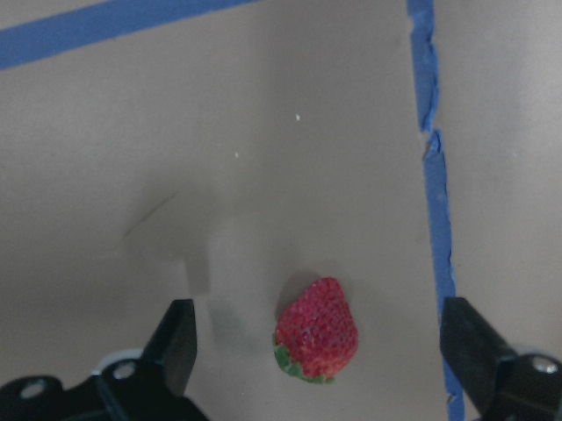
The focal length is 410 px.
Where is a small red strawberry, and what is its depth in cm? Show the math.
Position in the image: (317, 331)
Edge pixels: (282, 370), (348, 304)
Size in the image = sqrt((348 - 282)^2 + (370 - 304)^2) = 93 px
True size: about 3.6 cm
Distance = focal length * true size / size in the image = 410 * 3.6 / 93 = 15.9 cm
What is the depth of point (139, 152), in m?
0.137
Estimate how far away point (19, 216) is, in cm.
13.5
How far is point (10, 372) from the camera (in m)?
0.154
